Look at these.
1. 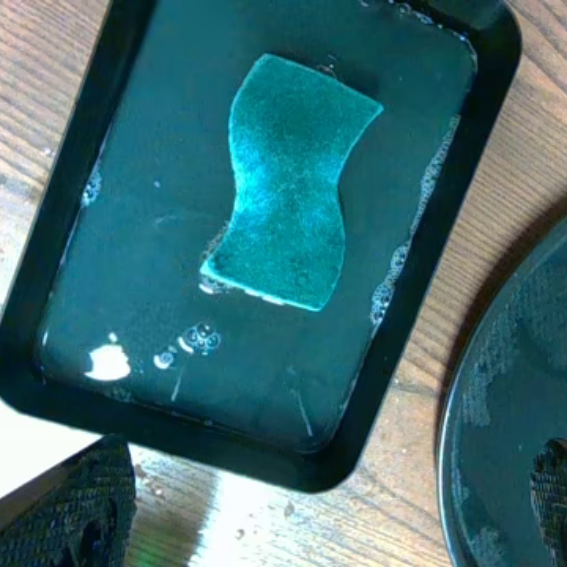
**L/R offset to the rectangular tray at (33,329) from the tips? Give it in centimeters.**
Roughly 15.5 centimeters to the left for the rectangular tray at (33,329).

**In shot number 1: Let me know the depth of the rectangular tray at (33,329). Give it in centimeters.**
Looks like 26.4 centimeters.

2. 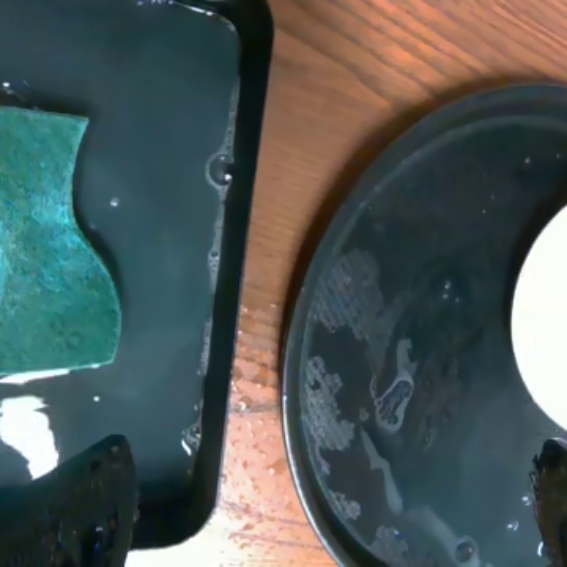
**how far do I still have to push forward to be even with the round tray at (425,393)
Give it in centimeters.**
19.4 centimeters.

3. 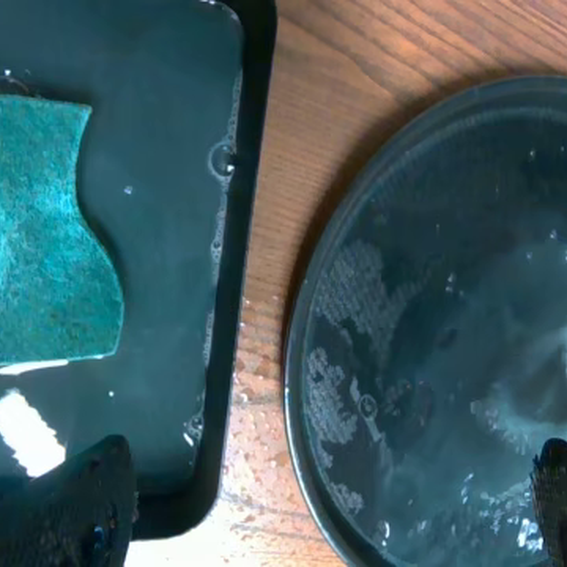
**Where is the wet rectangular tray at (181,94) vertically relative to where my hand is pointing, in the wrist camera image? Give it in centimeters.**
Looks like 4.5 centimeters up.

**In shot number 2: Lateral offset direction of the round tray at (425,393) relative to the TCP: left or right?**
Pretty sure it's right.

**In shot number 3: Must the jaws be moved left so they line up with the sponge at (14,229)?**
yes

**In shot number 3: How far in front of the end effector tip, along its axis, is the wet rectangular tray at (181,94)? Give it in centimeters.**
20.2 centimeters forward.

